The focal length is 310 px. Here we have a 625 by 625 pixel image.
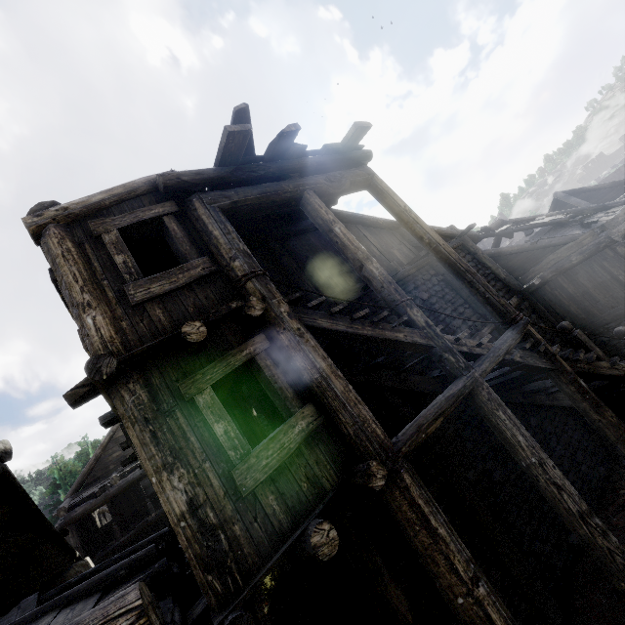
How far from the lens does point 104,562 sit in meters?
5.76

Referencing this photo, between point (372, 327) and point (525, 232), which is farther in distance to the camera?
point (525, 232)

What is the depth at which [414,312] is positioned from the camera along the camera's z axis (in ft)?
18.7

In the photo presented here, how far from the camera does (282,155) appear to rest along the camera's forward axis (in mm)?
6344

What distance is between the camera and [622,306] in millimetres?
11414

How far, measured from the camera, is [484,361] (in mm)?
5656

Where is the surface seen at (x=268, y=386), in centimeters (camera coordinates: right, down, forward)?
(-64, 106, 448)

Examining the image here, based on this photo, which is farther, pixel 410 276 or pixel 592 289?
pixel 592 289

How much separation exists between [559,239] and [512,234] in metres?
2.87

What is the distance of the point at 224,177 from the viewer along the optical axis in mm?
5668

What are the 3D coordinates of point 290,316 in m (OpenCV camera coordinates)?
(-0.33, 0.07, 4.75)

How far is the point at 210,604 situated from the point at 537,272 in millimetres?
15448

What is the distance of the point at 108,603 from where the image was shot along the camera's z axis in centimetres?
253

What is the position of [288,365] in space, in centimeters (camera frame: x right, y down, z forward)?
(-35, 79, 463)

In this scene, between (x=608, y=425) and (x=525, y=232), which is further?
(x=525, y=232)

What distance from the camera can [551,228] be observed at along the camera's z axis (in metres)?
13.9

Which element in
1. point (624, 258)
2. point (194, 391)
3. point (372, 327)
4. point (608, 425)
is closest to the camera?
point (194, 391)

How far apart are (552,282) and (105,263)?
15.5 metres

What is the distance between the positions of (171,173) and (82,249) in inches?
72.0

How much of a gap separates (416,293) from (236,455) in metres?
7.43

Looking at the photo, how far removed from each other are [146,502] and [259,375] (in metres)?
15.7

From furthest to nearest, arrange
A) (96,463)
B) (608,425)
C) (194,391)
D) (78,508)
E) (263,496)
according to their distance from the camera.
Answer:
(96,463) → (78,508) → (608,425) → (194,391) → (263,496)

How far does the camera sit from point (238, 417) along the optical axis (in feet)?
26.8
